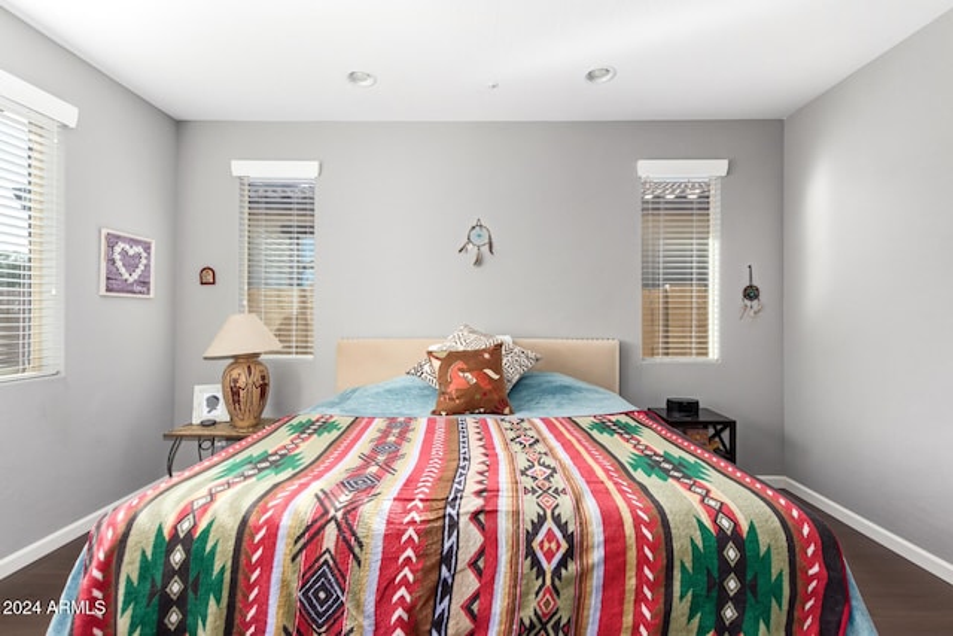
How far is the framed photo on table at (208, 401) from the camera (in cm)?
311.5
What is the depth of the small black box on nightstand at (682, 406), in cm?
303.3
